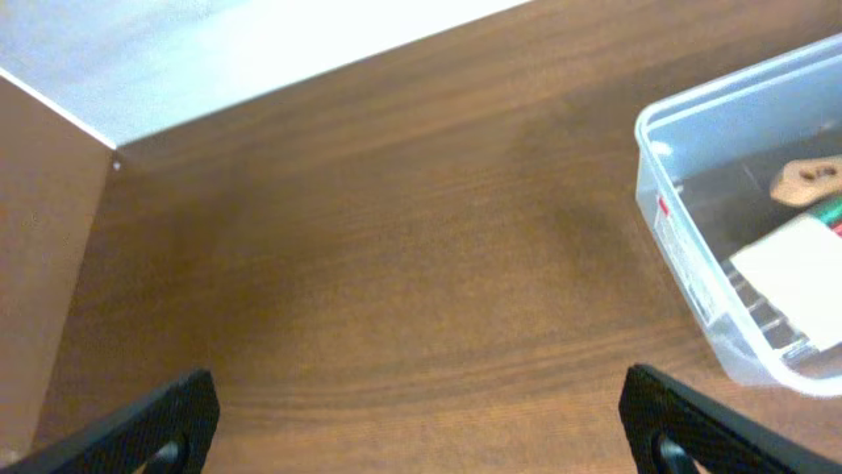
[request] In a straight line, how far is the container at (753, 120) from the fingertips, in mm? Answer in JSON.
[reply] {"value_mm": 334}
